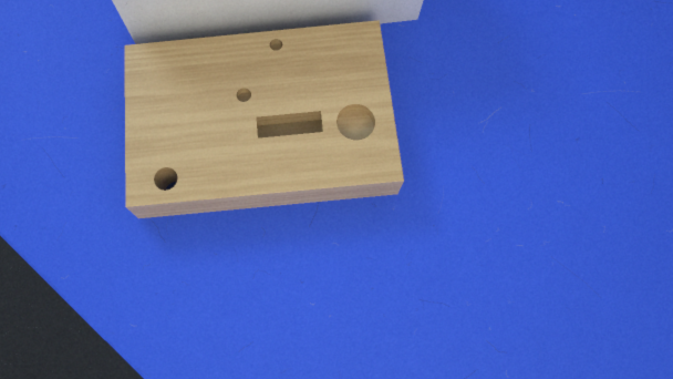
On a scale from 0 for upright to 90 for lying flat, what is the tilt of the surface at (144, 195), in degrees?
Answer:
90 degrees
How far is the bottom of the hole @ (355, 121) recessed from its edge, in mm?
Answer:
10 millimeters
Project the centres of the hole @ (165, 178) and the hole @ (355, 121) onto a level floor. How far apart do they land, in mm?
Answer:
118 millimeters
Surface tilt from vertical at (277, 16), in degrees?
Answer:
0 degrees
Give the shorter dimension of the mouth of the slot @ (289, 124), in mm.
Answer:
14 millimeters
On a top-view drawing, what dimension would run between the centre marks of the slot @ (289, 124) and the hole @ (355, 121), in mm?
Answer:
40 millimeters
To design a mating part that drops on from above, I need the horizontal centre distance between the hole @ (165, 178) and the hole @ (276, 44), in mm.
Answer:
109 millimeters
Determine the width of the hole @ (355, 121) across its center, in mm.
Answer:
23 millimeters
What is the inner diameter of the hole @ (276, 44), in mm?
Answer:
8 millimeters
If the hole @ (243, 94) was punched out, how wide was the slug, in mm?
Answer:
9 millimeters
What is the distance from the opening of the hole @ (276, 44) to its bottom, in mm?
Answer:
7 millimeters
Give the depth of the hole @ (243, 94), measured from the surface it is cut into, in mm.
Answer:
7 millimeters
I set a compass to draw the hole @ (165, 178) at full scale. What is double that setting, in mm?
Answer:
14 millimeters
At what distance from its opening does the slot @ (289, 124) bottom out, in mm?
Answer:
15 millimeters
